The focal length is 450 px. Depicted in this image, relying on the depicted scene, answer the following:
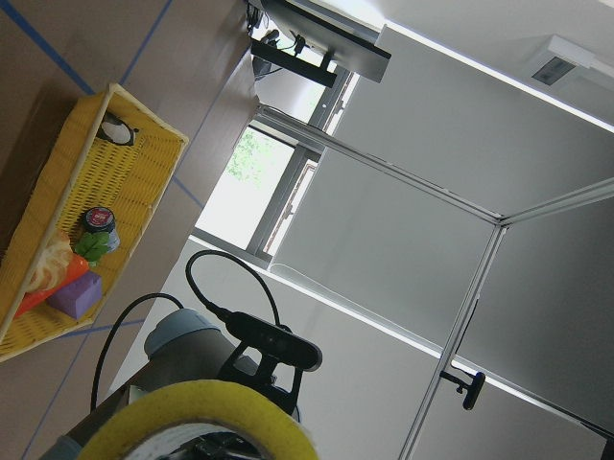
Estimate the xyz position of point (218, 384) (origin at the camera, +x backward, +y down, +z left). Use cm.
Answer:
(-18.6, 6.4, 3.7)

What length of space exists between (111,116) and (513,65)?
8.434 ft

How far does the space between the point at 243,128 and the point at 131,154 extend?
70.3 cm

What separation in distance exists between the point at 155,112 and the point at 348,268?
1930mm

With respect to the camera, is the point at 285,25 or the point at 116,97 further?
the point at 285,25

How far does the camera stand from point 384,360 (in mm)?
2607

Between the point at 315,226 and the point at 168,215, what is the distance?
60.76 inches

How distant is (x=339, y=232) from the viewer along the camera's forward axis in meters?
2.630

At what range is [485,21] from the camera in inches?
90.73

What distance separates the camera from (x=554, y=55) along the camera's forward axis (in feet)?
7.636

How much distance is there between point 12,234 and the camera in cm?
57.9

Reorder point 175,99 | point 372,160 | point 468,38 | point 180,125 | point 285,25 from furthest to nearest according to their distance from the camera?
point 468,38, point 372,160, point 285,25, point 180,125, point 175,99

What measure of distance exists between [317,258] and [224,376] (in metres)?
2.251

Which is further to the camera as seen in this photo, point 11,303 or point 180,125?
point 180,125

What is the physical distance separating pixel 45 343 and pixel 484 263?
1.268 meters

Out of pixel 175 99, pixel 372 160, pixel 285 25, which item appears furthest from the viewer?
pixel 372 160

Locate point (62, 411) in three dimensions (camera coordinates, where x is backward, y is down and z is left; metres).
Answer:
(-1.057, 0.429, 0.582)

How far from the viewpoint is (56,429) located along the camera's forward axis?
1.067m

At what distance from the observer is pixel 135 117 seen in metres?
0.668

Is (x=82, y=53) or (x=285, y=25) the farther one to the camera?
(x=285, y=25)

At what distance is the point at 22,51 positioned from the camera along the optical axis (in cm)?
46.7

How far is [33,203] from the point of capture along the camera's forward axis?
0.566 meters

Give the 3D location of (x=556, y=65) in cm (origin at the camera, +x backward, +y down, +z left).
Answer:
(-241.3, -90.6, -135.9)
